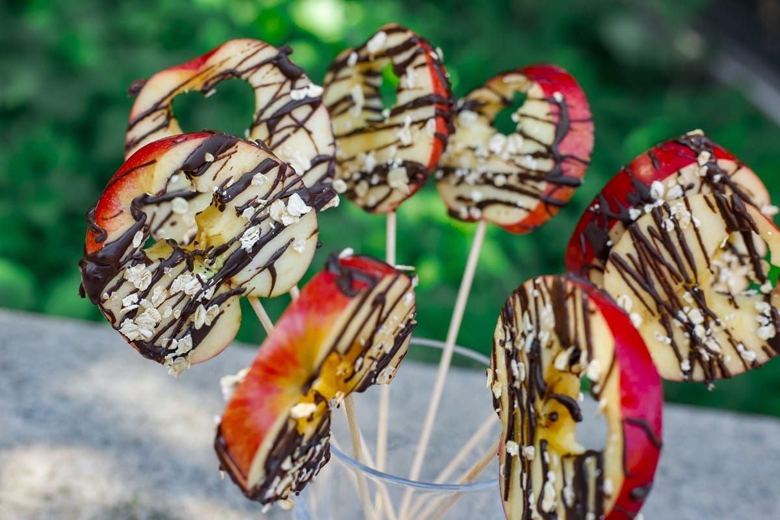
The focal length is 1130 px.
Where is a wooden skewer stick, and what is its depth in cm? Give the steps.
Location: (383, 387)
Edges: (381, 468), (393, 211)
Size in the image = √((393 − 381)² + (468 − 211)²) = 257 px
Actual size ≈ 10.0 cm
Depth = focal length × actual size / size in the image = 1130 × 10.0 / 257 = 44.0 cm
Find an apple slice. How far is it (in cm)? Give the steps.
Location: (312, 375)
Edges: (238, 485), (387, 265)
Size in the image = √((387 − 238)² + (485 − 265)²) = 266 px
Actual size ≈ 7.9 cm
Depth = focal length × actual size / size in the image = 1130 × 7.9 / 266 = 33.6 cm
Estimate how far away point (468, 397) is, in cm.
48.2
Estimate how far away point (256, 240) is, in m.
0.37
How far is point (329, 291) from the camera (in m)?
0.33
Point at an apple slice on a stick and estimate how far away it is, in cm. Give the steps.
Location: (507, 177)
Edges: (402, 511), (548, 65)
Size in the image = √((548 − 402)² + (511 − 65)²) = 469 px
Actual size ≈ 18.9 cm
Depth = focal length × actual size / size in the image = 1130 × 18.9 / 469 = 45.5 cm
